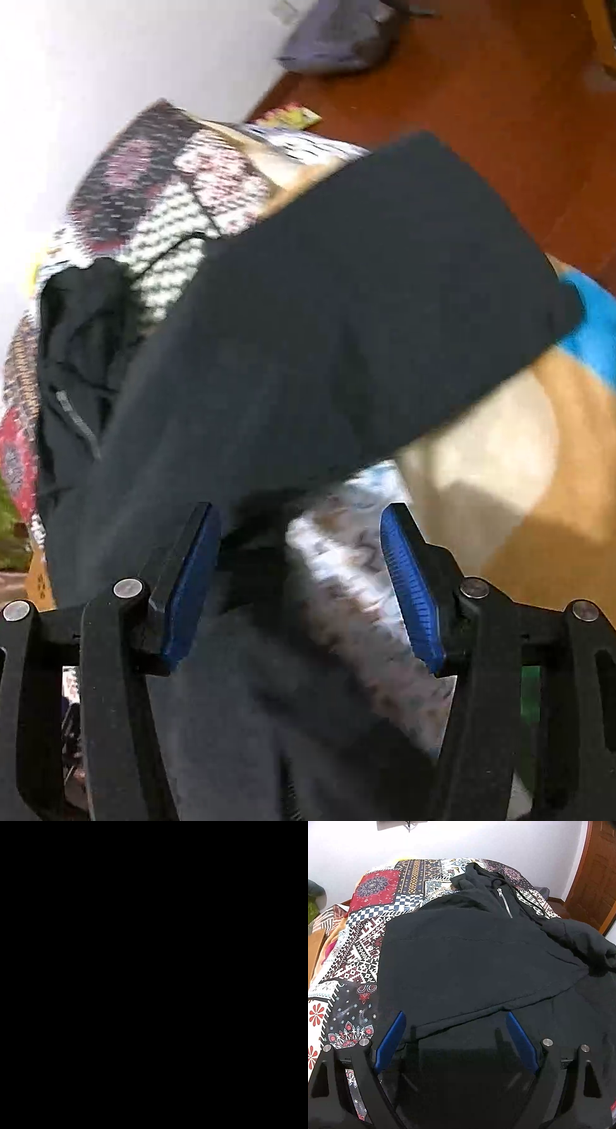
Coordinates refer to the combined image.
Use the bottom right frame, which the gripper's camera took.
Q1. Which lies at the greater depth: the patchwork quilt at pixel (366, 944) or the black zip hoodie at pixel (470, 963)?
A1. The patchwork quilt

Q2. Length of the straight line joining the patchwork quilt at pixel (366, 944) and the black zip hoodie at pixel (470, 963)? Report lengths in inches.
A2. Approx. 10.0 inches

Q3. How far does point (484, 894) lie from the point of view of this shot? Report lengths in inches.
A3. Approx. 12.0 inches

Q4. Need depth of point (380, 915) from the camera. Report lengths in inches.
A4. Approx. 12.4 inches

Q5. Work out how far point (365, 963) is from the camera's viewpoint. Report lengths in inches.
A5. Approx. 9.0 inches

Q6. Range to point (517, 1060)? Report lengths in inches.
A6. Approx. 5.3 inches

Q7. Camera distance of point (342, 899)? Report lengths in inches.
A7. Approx. 36.2 inches

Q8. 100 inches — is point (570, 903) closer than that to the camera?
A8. Yes

